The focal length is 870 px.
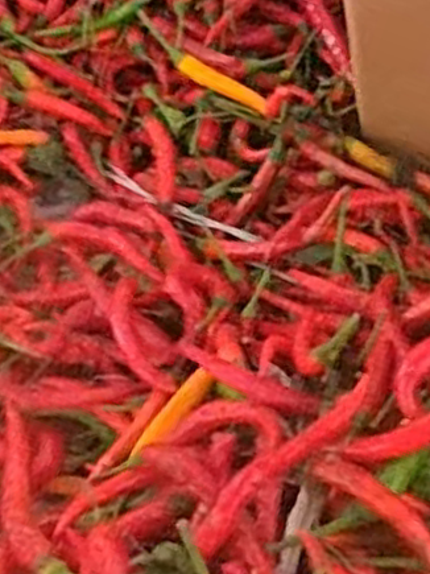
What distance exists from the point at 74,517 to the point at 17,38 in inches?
11.80

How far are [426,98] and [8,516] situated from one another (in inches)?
9.72

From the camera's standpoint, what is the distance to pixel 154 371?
1.177 feet

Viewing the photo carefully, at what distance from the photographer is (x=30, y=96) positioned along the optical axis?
0.47m

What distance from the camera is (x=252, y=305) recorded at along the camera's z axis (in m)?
0.39

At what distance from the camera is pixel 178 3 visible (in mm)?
491

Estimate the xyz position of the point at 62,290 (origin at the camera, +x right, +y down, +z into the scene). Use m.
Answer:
(-0.072, 0.001, 0.417)

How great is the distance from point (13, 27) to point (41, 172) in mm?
91

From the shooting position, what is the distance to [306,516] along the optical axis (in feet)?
0.92

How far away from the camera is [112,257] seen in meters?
0.44

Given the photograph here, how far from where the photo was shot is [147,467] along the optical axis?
12.69 inches

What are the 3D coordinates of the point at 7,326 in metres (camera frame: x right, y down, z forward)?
(-0.094, 0.018, 0.403)

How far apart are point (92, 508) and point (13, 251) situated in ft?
0.58

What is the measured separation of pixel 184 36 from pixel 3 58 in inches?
4.27

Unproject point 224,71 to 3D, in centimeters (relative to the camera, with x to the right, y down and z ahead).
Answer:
(0.5, -12.0, 47.7)

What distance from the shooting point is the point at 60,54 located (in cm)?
51.1

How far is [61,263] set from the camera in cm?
44.0
